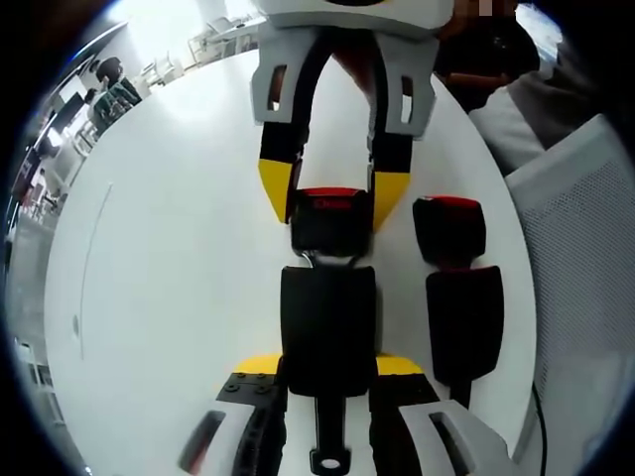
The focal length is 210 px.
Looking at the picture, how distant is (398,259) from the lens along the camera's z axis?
0.464 feet

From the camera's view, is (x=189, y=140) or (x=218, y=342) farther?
(x=189, y=140)

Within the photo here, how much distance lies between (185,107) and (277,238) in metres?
0.330

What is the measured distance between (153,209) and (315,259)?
191mm

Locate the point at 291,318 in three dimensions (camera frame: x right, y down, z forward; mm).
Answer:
(-18, 34, 102)

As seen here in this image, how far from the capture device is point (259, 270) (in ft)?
0.468

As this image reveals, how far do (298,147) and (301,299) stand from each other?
85mm

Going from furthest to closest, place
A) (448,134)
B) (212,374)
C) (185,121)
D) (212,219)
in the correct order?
(185,121) > (448,134) > (212,219) > (212,374)

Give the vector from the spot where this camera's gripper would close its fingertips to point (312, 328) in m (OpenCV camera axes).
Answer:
(-0.011, -0.021, -0.015)

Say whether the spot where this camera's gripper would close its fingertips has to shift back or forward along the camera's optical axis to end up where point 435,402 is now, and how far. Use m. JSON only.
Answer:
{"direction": "back", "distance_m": 0.063}

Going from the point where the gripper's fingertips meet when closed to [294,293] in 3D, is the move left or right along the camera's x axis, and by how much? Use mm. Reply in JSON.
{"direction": "left", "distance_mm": 21}

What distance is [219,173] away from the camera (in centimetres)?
17.3

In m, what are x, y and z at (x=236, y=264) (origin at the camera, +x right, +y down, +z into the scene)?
(-0.067, 0.008, 0.145)

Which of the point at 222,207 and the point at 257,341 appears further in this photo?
the point at 222,207

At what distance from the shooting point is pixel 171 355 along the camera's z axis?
0.123 meters

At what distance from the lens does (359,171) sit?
165 millimetres

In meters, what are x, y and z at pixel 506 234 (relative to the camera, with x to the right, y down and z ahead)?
(0.168, -0.017, 0.144)

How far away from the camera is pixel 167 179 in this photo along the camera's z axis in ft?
0.584

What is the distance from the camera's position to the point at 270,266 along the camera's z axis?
0.470 ft

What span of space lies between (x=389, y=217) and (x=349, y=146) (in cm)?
8.0

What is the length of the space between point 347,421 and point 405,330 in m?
0.076

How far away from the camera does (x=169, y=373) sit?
0.118 m

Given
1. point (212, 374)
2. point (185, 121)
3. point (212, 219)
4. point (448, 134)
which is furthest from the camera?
point (185, 121)

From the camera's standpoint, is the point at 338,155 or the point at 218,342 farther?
the point at 338,155

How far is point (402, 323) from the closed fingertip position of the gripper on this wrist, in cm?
4.9

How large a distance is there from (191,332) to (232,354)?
0.040 meters

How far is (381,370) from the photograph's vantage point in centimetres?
8.2
